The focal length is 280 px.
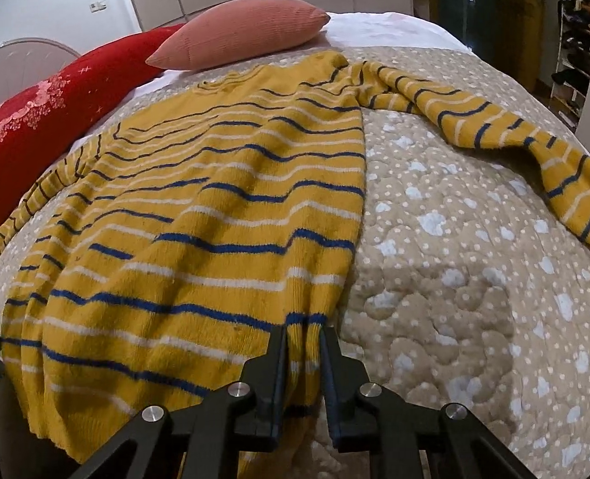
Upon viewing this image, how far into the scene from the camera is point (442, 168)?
0.181m

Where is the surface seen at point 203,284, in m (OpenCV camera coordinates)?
(-0.048, 0.023, 0.140)

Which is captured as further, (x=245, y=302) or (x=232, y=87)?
(x=232, y=87)

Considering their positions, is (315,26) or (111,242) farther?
(315,26)

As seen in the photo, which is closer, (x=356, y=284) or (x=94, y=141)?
(x=356, y=284)

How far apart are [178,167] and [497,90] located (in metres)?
0.414

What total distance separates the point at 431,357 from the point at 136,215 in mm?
206

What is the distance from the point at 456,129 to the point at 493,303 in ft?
0.467

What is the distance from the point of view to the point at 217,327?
0.125m

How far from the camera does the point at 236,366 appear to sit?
11.4cm

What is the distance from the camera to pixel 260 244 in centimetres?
15.3

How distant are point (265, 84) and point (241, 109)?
3.64 inches

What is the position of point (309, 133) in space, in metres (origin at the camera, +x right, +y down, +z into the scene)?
(0.012, -0.090, 0.226)

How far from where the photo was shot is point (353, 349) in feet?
0.387

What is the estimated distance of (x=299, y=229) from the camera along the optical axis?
150mm

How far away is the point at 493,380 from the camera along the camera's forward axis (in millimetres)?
92

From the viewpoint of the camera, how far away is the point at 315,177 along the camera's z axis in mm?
178
